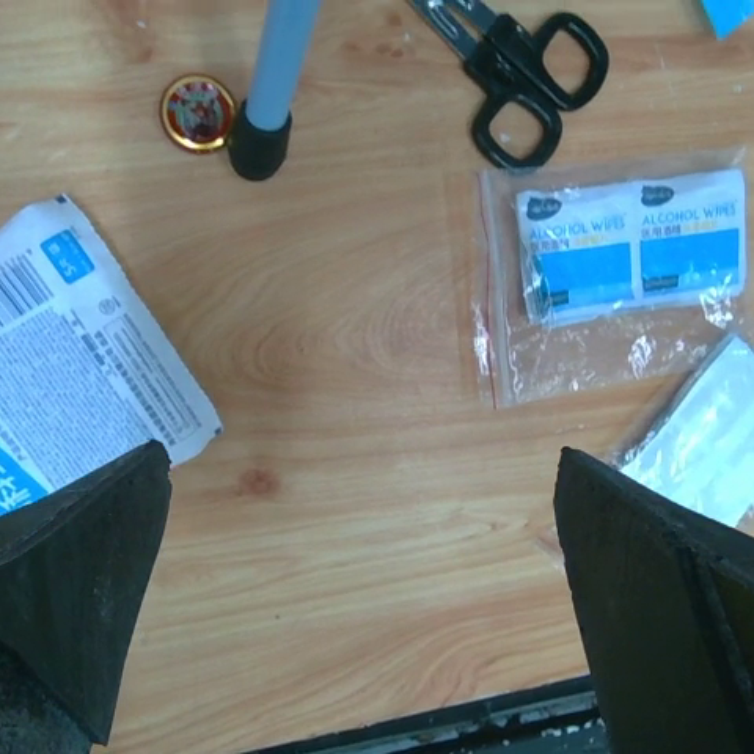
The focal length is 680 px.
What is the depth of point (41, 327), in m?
0.22
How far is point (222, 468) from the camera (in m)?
0.26
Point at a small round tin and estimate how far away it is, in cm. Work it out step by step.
Position in the image: (197, 98)
Edge pixels: (164, 96), (230, 129)
Apparent size = sqrt((230 - 164)^2 + (129 - 96)^2) = 74 px
Real size ≈ 2.4 cm
Distance = focal length * real size / apparent size = 680 * 2.4 / 74 = 22.1 cm
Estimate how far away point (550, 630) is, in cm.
30.1
